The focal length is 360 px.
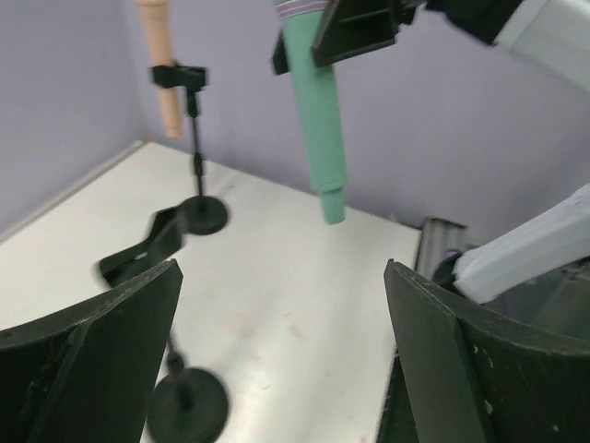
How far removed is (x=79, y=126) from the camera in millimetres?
755

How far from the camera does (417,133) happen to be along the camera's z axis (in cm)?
71.4

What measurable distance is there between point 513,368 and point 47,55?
827 mm

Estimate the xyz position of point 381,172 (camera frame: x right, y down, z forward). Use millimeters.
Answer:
(184, -118, 794)

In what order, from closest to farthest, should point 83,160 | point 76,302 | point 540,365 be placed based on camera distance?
point 540,365 < point 76,302 < point 83,160

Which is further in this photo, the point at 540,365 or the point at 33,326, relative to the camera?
the point at 33,326

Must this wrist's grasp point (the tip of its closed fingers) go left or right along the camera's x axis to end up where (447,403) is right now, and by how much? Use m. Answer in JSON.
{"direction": "right", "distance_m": 0.044}

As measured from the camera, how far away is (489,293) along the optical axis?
0.465 metres

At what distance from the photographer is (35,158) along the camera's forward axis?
68.3cm

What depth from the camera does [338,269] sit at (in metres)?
0.687

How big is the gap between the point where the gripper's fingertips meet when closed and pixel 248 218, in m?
0.623

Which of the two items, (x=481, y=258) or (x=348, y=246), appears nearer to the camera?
(x=481, y=258)

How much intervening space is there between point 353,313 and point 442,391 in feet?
1.775

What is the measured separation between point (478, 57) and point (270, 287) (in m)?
0.526

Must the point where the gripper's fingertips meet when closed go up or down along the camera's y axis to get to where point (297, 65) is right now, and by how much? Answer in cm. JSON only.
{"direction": "up", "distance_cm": 13.5}

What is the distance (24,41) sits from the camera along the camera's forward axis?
60.0 cm

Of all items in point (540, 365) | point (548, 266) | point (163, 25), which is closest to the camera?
point (540, 365)

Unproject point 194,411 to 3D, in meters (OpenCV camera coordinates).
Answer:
(-0.133, 0.240, 0.464)

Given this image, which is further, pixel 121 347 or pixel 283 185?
pixel 283 185

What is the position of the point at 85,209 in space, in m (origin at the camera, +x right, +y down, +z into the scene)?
(-0.431, -0.032, 0.727)

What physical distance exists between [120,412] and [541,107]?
2.428ft

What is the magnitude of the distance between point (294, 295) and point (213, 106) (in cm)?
48.7

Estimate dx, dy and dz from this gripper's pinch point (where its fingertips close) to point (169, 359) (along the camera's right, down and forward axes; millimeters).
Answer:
(-126, 119, 220)

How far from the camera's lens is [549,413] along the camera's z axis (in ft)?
0.187

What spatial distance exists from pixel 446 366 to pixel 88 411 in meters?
0.087

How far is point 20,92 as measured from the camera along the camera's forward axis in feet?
2.032

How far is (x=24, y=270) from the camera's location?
23.89 inches
